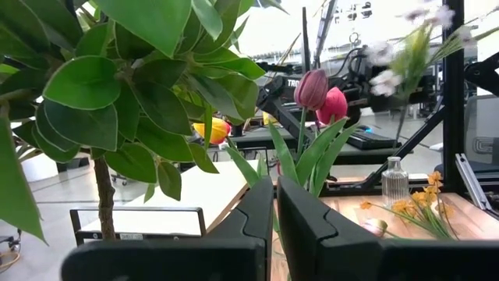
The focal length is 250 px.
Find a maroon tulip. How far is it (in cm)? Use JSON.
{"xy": [310, 90], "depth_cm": 29.0}
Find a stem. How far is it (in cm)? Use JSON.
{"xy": [104, 187], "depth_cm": 16.5}
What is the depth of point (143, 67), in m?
0.104
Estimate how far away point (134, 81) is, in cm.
10.1
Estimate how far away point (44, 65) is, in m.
0.090
